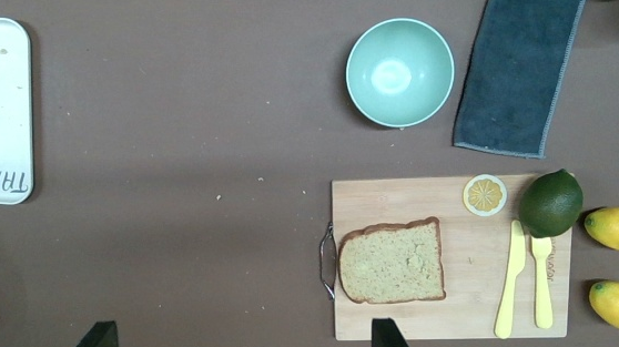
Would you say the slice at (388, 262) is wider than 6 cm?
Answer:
yep
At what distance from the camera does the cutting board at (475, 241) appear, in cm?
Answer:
59.4 cm
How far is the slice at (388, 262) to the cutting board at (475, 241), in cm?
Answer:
12.6 cm
